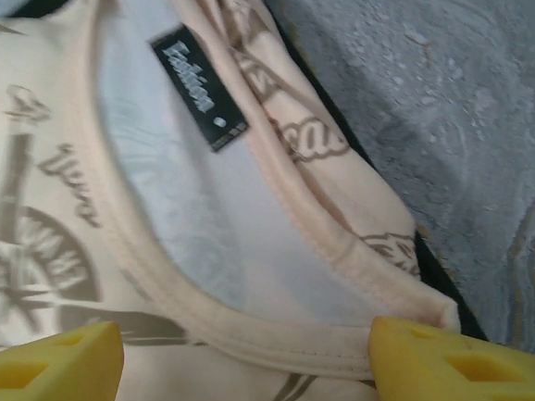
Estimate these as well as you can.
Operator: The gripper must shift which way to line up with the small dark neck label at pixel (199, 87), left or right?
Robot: left
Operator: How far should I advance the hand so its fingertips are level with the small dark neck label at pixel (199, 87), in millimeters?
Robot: approximately 58 millimetres
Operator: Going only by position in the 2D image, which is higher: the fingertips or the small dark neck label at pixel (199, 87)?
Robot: the small dark neck label at pixel (199, 87)
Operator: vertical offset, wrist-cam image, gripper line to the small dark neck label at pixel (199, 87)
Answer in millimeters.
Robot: up 54 millimetres
